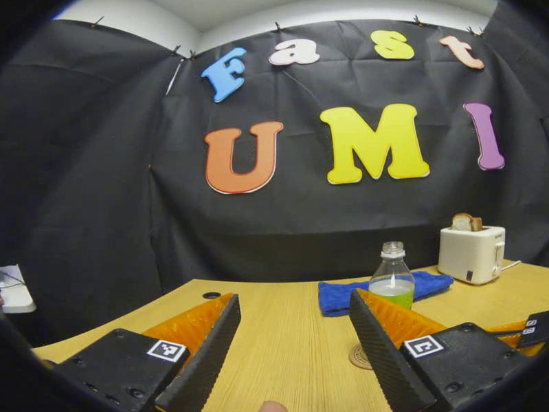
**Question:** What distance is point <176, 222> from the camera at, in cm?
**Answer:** Roughly 71.1 centimeters

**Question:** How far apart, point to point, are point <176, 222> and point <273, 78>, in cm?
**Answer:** Roughly 70.1 centimeters

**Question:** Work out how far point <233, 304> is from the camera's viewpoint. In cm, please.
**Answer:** Roughly 13.4 centimeters

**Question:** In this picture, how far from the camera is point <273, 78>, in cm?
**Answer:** Roughly 71.4 centimeters

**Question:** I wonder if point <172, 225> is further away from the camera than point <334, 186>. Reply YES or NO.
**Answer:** YES

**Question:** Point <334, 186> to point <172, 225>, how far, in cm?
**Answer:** Roughly 55.6 centimeters

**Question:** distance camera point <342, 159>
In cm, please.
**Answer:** Roughly 60.0 centimeters

